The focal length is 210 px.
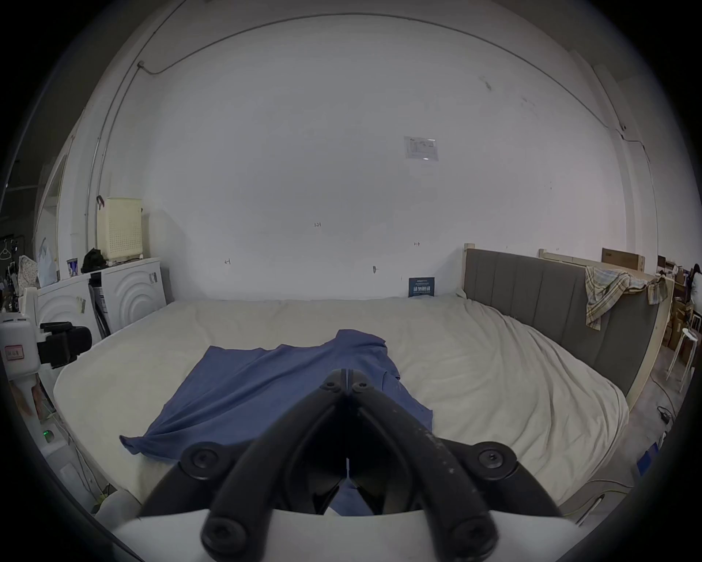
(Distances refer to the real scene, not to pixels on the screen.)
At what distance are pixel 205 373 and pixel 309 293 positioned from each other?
85.5cm

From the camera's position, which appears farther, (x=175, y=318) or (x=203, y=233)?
(x=203, y=233)

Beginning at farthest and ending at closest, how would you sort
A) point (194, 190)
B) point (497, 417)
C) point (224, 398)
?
point (194, 190) > point (224, 398) > point (497, 417)

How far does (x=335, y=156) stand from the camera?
113.0 centimetres

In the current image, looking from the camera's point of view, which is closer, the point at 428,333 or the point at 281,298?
the point at 428,333

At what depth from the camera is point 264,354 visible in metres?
0.60

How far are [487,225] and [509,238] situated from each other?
236 millimetres

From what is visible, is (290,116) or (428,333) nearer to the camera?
(428,333)

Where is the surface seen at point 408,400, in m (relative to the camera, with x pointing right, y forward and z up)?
(0.131, 0.416, -0.273)

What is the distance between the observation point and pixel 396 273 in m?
1.27

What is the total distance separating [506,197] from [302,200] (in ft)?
4.75

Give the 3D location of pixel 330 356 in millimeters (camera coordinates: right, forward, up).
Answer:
(-65, 610, -230)

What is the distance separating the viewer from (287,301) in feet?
3.91

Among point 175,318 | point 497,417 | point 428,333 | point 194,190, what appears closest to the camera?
point 497,417

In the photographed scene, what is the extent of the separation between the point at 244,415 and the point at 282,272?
0.99 meters

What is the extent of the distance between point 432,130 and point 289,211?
110.2 centimetres

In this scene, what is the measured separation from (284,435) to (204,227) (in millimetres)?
1590

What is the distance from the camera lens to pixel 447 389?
1.423 feet

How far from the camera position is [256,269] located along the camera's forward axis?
1.26 meters

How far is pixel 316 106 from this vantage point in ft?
3.43

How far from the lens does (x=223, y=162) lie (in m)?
1.11

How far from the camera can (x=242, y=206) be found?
1.18m

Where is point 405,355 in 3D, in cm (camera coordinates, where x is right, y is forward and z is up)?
(16.6, 60.2, -22.8)
